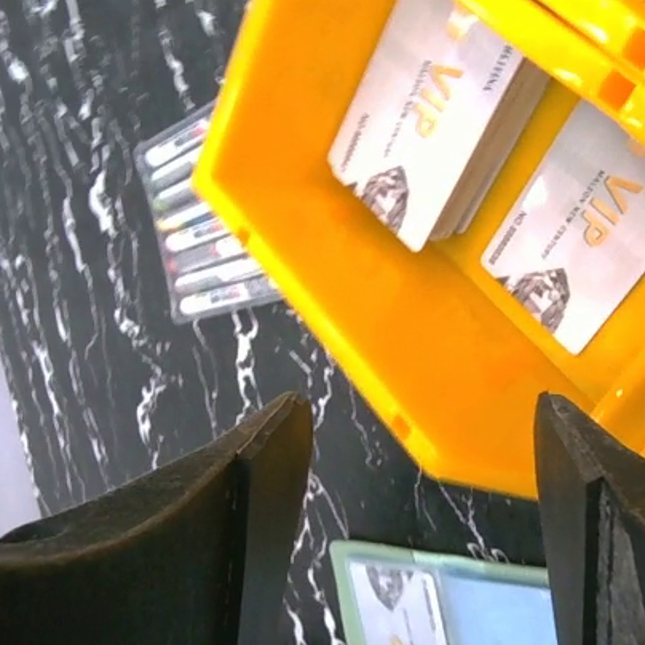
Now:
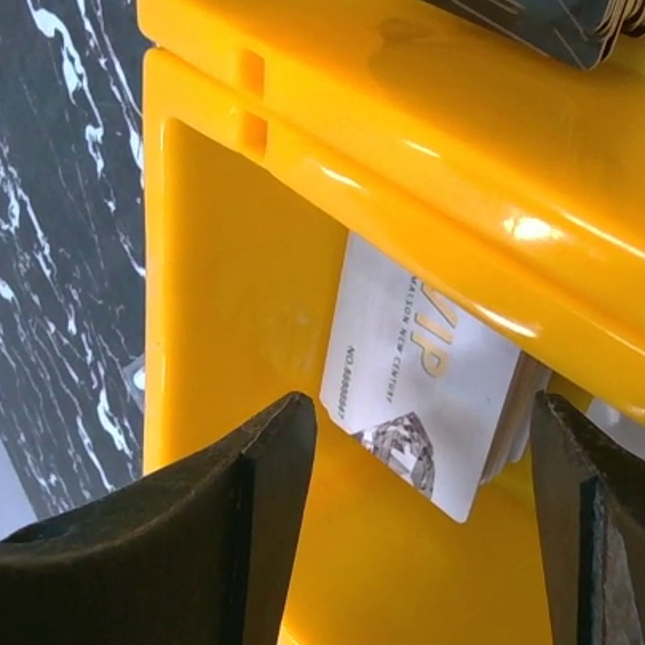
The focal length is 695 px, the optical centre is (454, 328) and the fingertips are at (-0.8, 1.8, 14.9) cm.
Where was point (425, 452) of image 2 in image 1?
[402, 197]
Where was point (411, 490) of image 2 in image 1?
[384, 228]
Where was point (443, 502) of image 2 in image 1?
[405, 236]
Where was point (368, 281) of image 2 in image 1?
[392, 64]
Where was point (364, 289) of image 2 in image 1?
[388, 70]
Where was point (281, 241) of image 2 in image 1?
[342, 11]
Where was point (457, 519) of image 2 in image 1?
[413, 249]
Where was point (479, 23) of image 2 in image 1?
out of view
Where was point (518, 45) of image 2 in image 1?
out of view
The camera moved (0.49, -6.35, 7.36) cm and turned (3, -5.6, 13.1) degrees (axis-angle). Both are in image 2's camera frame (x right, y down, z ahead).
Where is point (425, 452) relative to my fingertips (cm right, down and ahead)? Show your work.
Same point in image 1: (402, 197)
Lens distortion: small
With the camera's turn undone = (402, 197) rotated by (-3, 5.6, -13.1) degrees = (446, 242)
Shift in y = 242 - 452 = -210 px
Pixels from centre = 242 - 328 = -86 px
Depth = (focal length * move down - pixels from centre * move ahead) / shift = (695 * (-6.35) - (-86) * 7.36) / (-210) = (-4413.25 - (-632.96)) / (-210) = -3780.29 / (-210) = 18.0 cm
Right of the camera = (x - centre x) * depth / focal length = (425 - 454) * 18.0 / 695 = -0.8 cm
Down from the camera = (y - centre y) * depth / focal length = (452 - 328) * 18.0 / 695 = 3.2 cm
From the fingertips = (right, down, depth) - fingertips = (-0.8, 3.2, 18.0) - (-0.8, 1.8, 14.9) = (0.0, 1.4, 3.1) cm
Is that point where the fingertips would close? no
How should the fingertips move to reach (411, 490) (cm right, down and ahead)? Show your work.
Same point in image 1: (384, 228)
Lens distortion: small
With the camera's turn undone = (384, 228) rotated by (-3, 5.6, -13.1) degrees = (435, 276)
Shift in y = 276 - 490 = -214 px
Pixels from centre = 276 - 328 = -52 px
Depth = (focal length * move down - pixels from centre * move ahead) / shift = (695 * (-6.35) - (-52) * 7.36) / (-214) = (-4413.25 - (-382.72)) / (-214) = -4030.53 / (-214) = 18.8 cm
Right of the camera = (x - centre x) * depth / focal length = (411 - 454) * 18.8 / 695 = -1.2 cm
Down from the camera = (y - centre y) * depth / focal length = (490 - 328) * 18.8 / 695 = 4.4 cm
From the fingertips = (right, down, depth) - fingertips = (-1.2, 4.4, 18.8) - (-0.8, 1.8, 14.9) = (-0.4, 2.6, 3.9) cm
Is that point where the fingertips would close? no
